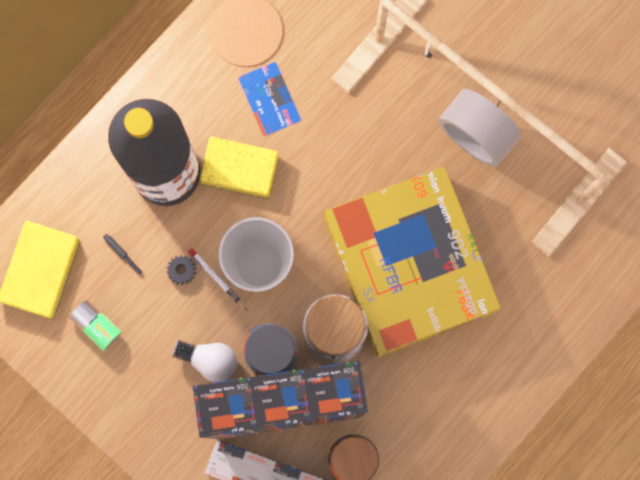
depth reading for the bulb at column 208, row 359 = 1.89 m
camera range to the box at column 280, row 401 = 1.62 m
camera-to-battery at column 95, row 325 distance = 1.90 m
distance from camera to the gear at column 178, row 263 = 1.93 m
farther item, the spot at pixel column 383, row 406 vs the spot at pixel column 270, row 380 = the spot at pixel column 383, row 406
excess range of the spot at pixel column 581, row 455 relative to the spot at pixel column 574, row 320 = 0.58 m
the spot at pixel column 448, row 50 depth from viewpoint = 1.79 m
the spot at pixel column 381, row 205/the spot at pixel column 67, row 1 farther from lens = the spot at pixel column 67, row 1
